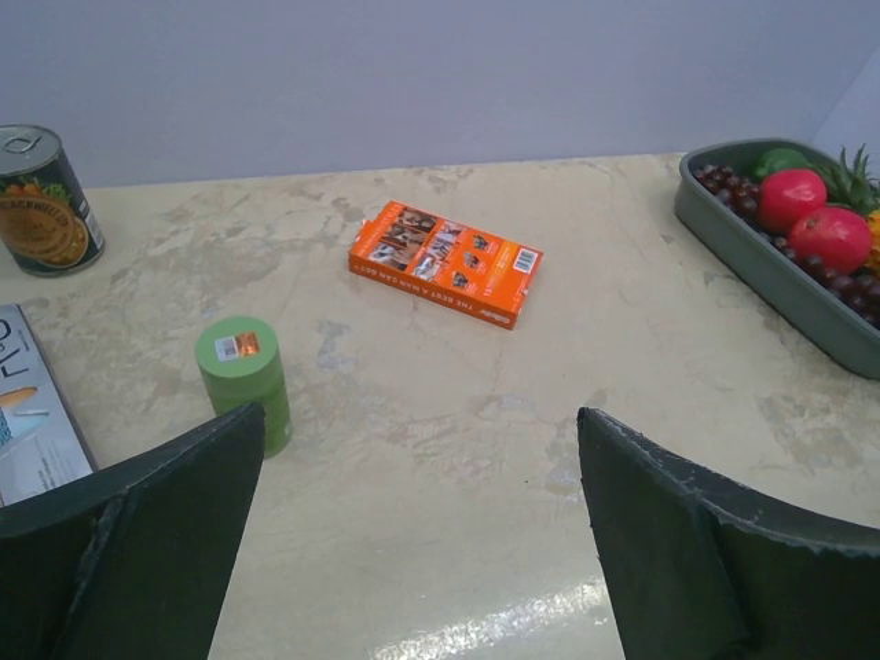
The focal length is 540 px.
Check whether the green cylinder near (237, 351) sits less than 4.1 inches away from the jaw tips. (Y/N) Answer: N
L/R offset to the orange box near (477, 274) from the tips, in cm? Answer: 3.8 centimetres right
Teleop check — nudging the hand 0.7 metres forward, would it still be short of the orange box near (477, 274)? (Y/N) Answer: N
